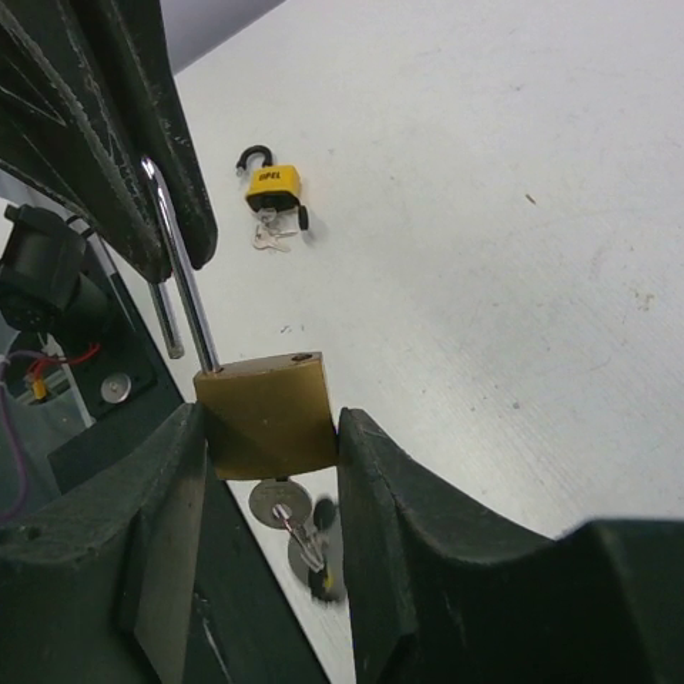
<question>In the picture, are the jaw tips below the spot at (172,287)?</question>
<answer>yes</answer>
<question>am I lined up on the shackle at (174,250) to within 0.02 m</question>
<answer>no</answer>
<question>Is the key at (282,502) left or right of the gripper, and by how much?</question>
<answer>right by 0.003 m</answer>
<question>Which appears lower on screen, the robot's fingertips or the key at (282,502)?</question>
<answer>the key at (282,502)</answer>
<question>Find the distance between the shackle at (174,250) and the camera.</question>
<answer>0.136 m</answer>
